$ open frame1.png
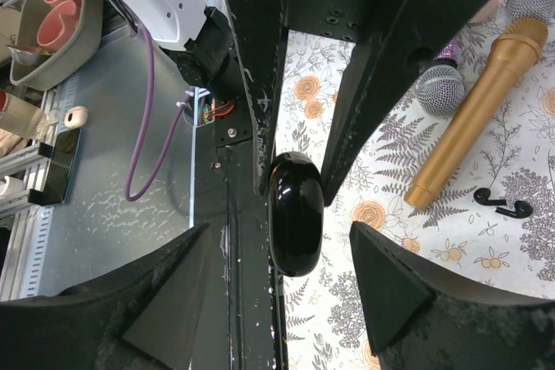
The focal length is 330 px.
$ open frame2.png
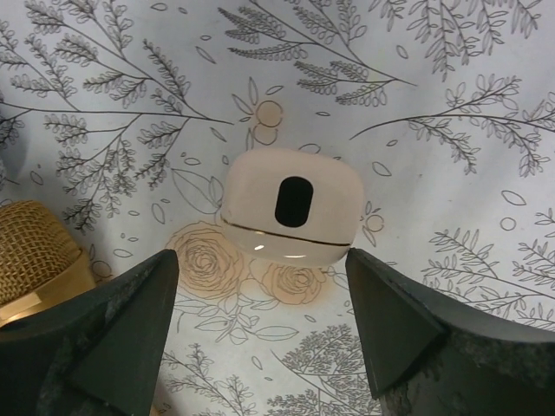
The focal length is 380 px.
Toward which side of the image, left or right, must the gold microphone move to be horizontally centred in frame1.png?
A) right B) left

B

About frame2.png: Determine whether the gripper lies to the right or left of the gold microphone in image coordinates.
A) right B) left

A

